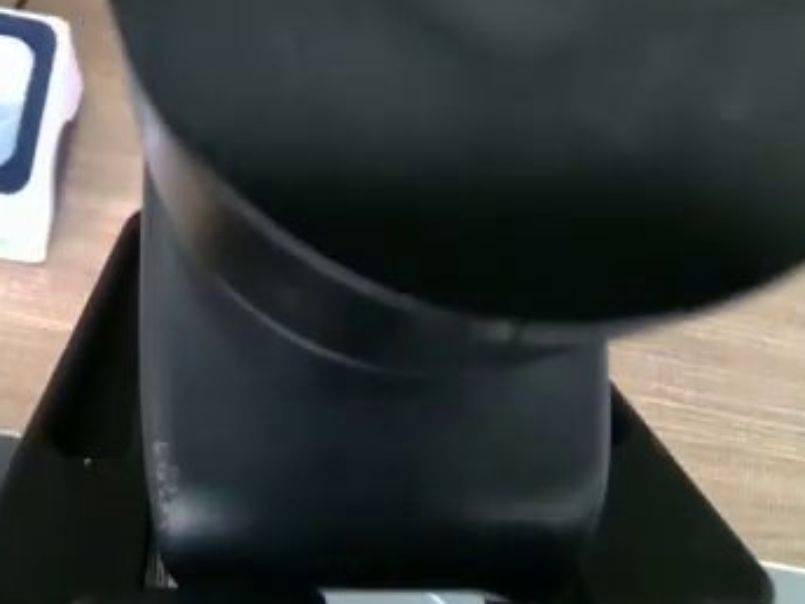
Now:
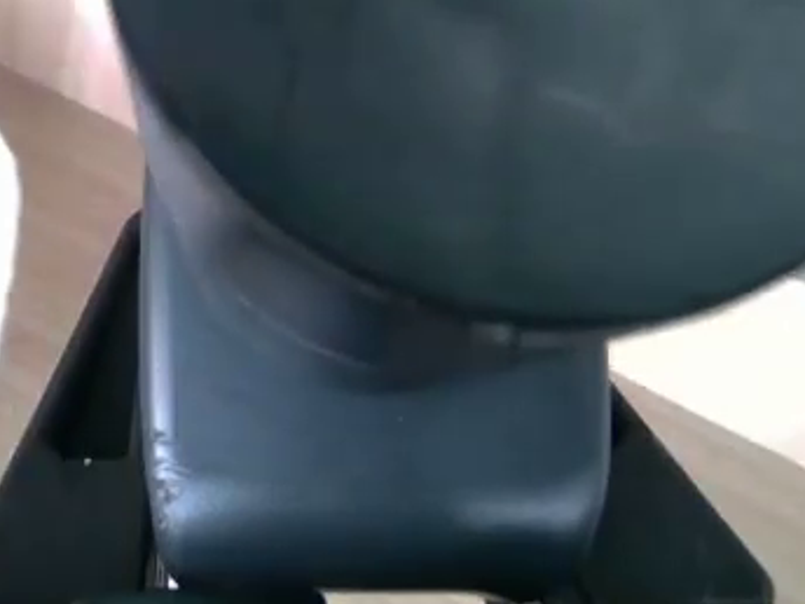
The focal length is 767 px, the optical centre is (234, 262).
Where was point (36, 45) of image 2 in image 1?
out of view
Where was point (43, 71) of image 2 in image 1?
out of view
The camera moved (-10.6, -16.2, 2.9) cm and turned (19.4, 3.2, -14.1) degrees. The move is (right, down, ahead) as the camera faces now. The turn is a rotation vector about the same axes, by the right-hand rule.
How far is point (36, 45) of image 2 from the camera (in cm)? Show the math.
Same point in image 1: out of view, so can't triangulate
Estimated depth ≈ 52.6 cm
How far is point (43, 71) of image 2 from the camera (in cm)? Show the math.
Same point in image 1: out of view, so can't triangulate
Estimated depth ≈ 54.7 cm
